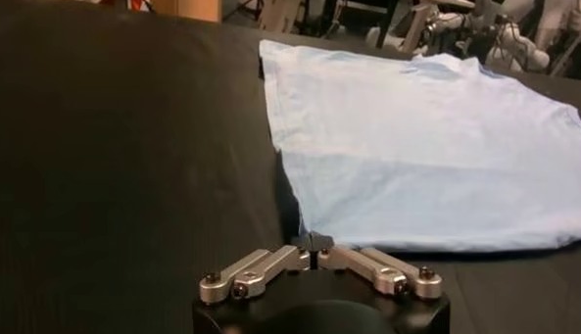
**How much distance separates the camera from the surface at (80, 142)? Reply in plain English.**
I'd estimate 280 mm.

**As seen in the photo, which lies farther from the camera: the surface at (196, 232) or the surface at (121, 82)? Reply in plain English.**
I'd go with the surface at (121, 82).

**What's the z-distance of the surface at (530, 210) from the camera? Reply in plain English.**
Approximately 320 mm.

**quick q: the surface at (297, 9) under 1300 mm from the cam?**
no

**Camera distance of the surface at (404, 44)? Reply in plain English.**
I'd say 1803 mm.

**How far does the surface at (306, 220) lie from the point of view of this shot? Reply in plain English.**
Depth: 260 mm.

